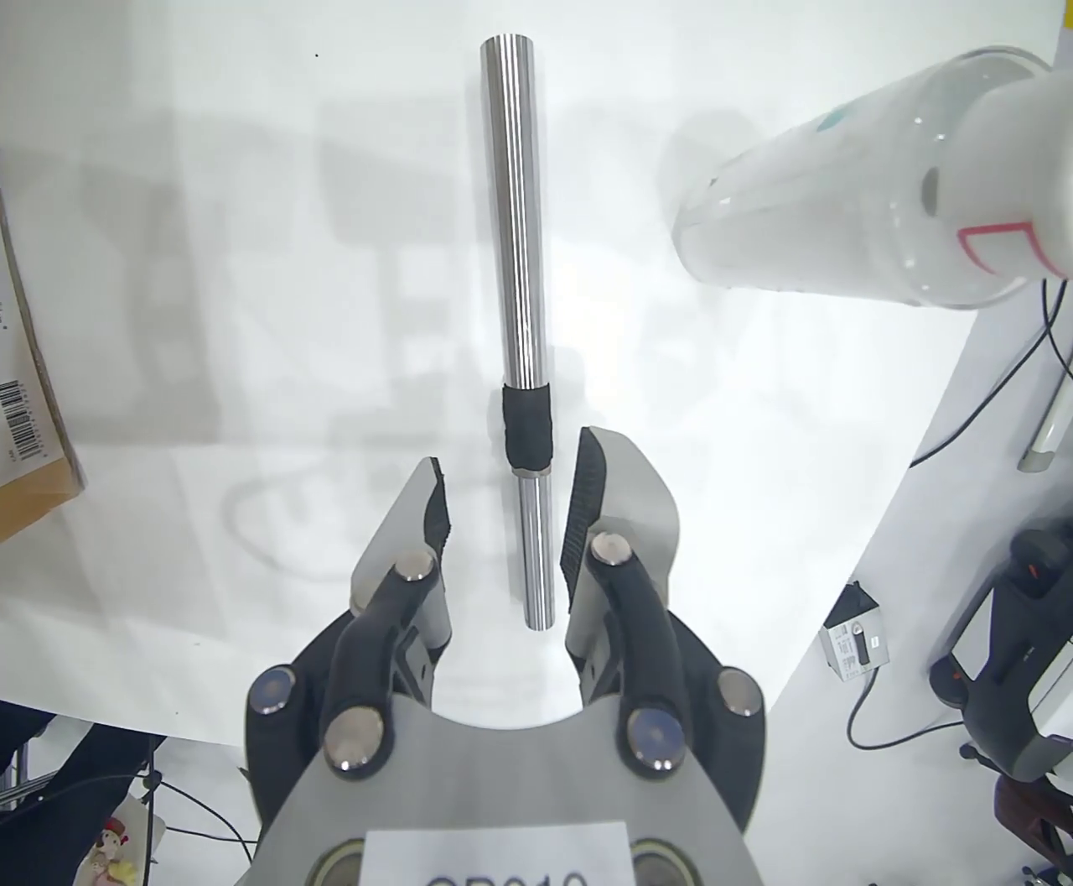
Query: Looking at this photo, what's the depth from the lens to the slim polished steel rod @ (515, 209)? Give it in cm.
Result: It's roughly 13.4 cm from the lens.
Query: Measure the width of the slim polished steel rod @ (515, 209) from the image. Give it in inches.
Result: It measures about 0.7 in.
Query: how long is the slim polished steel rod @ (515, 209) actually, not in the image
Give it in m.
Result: About 0.240 m, I think.
